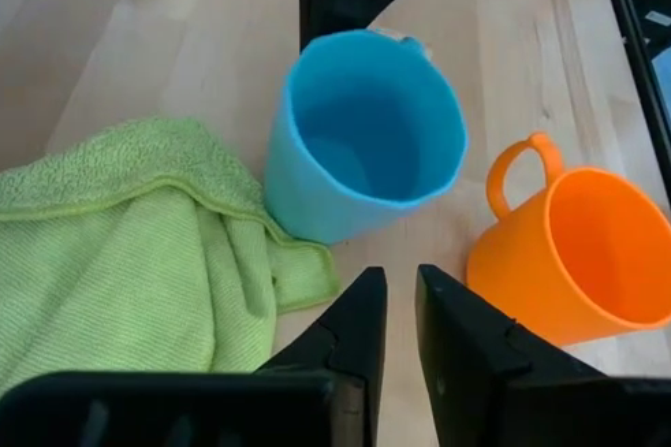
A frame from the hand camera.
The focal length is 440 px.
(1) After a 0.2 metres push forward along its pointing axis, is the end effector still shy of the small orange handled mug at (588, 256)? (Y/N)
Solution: N
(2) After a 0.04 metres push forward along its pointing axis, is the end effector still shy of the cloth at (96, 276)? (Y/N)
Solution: Y
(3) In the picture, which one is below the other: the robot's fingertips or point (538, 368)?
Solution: point (538, 368)
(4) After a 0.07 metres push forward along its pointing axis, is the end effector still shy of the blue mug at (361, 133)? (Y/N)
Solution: Y
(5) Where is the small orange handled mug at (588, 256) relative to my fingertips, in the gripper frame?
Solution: right: 13.1 centimetres, down: 6.7 centimetres, forward: 14.8 centimetres
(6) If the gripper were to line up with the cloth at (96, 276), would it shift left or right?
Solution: left
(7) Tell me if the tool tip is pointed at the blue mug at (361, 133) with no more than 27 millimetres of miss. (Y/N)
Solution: Y
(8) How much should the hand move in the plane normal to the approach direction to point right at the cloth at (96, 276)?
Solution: left: 13.3 centimetres, down: 4.6 centimetres
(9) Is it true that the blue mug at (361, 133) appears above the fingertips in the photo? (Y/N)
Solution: Y
